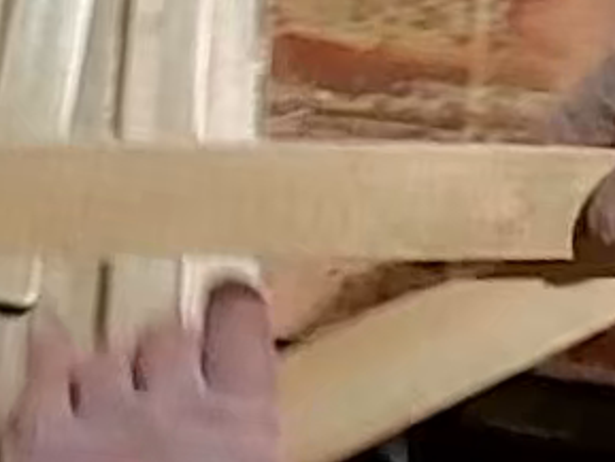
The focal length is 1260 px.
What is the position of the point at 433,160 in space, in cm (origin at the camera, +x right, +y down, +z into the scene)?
(4.4, -2.5, 43.9)

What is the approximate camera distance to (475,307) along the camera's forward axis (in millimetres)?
461

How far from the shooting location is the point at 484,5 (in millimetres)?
688

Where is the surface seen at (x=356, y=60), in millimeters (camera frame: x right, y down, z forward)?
(27, -93, 685)

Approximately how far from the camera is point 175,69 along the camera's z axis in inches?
26.17

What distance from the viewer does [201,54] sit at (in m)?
0.67

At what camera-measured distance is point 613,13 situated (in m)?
0.68

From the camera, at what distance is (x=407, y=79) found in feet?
2.24

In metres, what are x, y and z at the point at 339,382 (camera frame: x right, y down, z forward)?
(0.011, 0.053, 0.446)

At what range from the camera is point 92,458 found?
0.41 metres

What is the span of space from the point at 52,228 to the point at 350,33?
0.32 metres

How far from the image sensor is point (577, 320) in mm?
469

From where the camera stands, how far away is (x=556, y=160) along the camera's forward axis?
1.463 feet

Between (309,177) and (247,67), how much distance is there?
0.847 feet

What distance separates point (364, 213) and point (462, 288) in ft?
0.18
